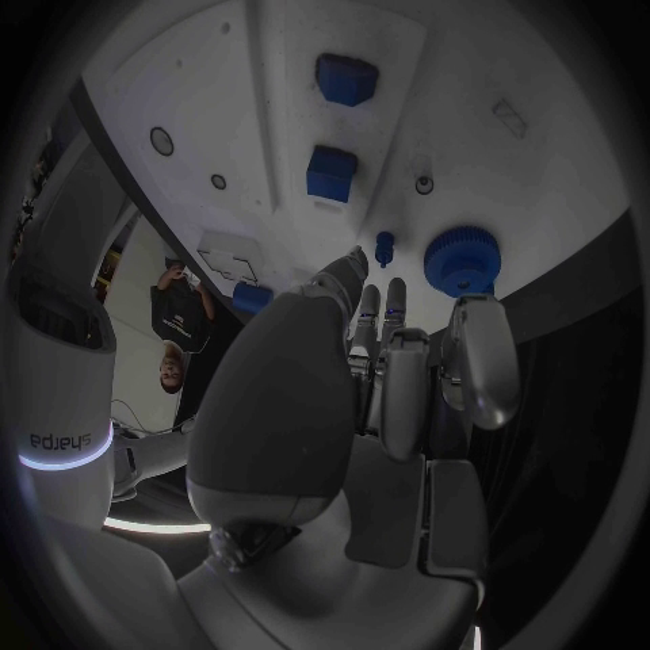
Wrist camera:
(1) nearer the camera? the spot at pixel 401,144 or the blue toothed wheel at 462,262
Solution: the spot at pixel 401,144
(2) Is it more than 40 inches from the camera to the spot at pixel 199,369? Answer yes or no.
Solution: yes
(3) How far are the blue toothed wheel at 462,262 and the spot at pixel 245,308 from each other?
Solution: ~10.5 inches
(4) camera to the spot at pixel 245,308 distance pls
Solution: ~10.2 inches
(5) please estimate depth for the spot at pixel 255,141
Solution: ~3.0 inches
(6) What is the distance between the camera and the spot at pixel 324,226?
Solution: ~4.9 inches
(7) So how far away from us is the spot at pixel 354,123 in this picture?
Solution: ~2.5 inches
